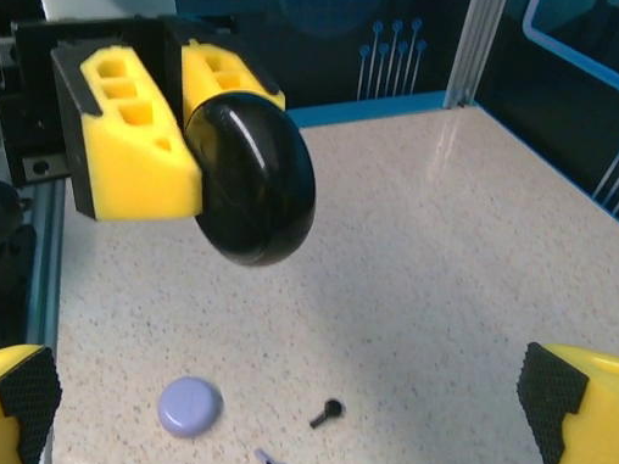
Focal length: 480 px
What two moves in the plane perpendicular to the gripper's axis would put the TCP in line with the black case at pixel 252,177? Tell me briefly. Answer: Shift 0.9 cm left and 2.3 cm up.
